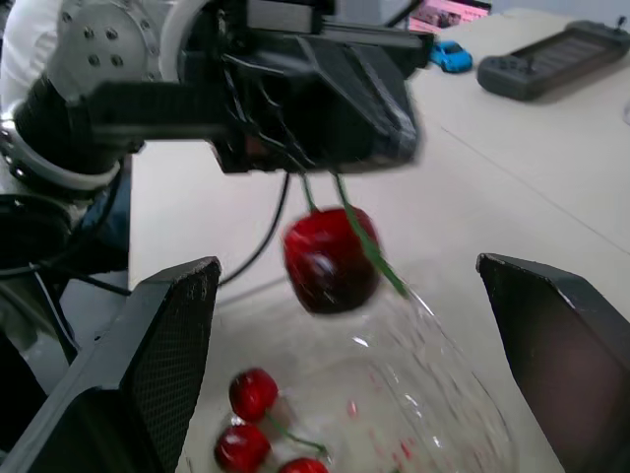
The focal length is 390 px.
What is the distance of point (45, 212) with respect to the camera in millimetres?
244

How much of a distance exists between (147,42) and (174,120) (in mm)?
89

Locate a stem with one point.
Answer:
(389,276)

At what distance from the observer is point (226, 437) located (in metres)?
0.223

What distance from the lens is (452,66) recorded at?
572 millimetres

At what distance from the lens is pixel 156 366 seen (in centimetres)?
6.3

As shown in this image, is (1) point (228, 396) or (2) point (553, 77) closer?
(1) point (228, 396)

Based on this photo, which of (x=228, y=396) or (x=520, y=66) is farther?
(x=520, y=66)

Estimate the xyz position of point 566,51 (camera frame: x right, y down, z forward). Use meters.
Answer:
(0.323, -0.239, 0.497)

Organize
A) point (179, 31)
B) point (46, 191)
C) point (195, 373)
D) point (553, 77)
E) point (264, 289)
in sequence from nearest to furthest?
point (195, 373)
point (179, 31)
point (46, 191)
point (264, 289)
point (553, 77)

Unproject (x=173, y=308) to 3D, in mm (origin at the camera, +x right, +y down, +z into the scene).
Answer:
(-26, 13, 70)

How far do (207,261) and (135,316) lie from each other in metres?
0.036

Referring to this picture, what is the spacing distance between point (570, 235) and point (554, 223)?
17mm

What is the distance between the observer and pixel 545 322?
7.3 centimetres

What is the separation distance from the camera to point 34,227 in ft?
0.797

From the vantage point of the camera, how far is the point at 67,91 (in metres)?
0.195

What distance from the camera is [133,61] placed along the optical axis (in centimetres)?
18.7

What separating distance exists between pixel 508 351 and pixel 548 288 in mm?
23
